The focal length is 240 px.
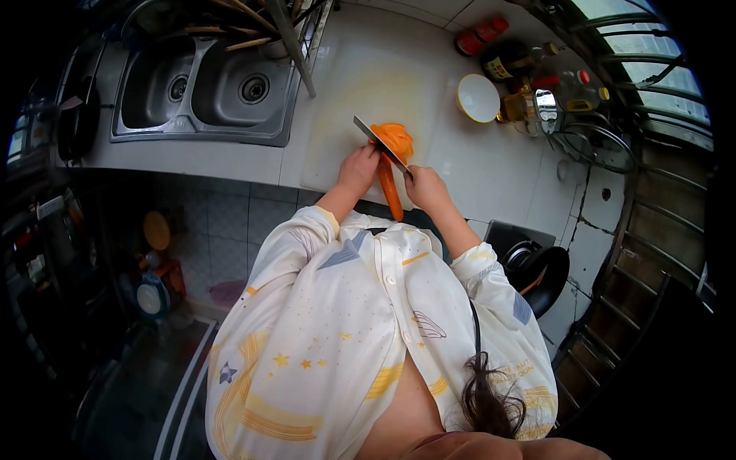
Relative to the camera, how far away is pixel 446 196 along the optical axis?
418mm

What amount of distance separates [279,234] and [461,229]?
1.009ft

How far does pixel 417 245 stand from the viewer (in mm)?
374

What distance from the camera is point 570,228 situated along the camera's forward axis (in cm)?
68.6

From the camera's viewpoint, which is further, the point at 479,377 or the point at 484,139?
the point at 484,139

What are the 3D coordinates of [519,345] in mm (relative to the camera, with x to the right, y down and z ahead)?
(189, 142, 214)

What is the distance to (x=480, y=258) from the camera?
0.371 metres

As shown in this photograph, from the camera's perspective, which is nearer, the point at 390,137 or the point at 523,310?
the point at 523,310

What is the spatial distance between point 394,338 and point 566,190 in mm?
915

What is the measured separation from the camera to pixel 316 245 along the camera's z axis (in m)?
0.349

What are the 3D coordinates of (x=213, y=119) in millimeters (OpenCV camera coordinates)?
(-471, -340, 570)

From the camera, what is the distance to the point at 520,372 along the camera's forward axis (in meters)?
0.185

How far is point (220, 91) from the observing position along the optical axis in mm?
547

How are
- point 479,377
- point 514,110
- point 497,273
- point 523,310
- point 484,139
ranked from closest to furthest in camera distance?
point 479,377, point 523,310, point 497,273, point 514,110, point 484,139

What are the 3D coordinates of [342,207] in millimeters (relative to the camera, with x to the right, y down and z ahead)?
(-39, -40, 443)

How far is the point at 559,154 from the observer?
604 millimetres

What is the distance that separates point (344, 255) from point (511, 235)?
680 mm

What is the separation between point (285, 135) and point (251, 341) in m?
0.483

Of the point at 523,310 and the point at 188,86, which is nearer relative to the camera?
the point at 523,310

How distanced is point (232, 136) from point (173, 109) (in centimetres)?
40.8

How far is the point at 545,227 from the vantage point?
0.703m

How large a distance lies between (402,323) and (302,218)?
0.689ft

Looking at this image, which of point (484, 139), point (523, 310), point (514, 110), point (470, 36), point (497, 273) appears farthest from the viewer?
point (484, 139)
